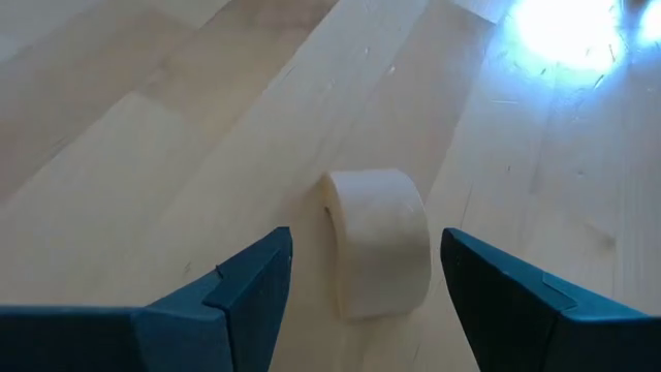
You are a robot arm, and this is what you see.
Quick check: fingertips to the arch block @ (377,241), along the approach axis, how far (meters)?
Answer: ~0.012 m
